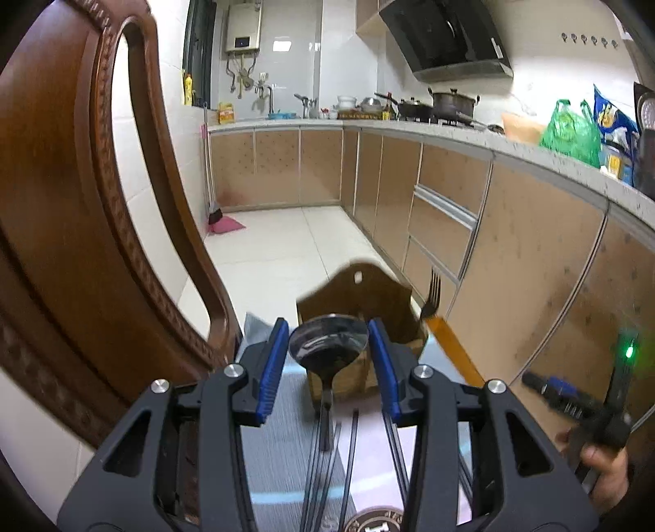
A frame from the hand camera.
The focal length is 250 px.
Q1. Checking: how far is the surface at (254, 131) from my camera right now, in m? Tell me briefly.
A1. It's 1.8 m away.

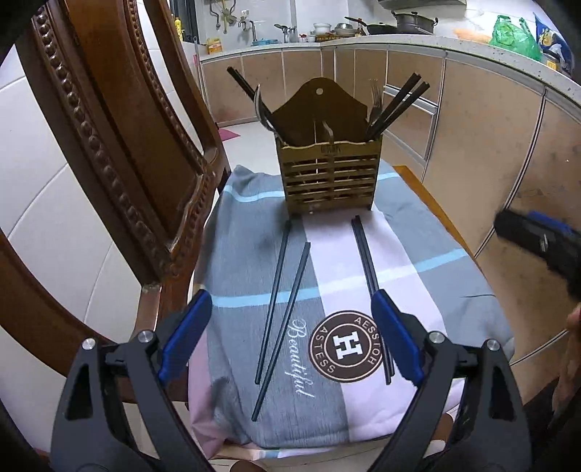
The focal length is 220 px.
Q2. Checking: how far is the surface at (433, 212) from my camera right now, in m? Tell me briefly.
A2. It's 0.3 m away.

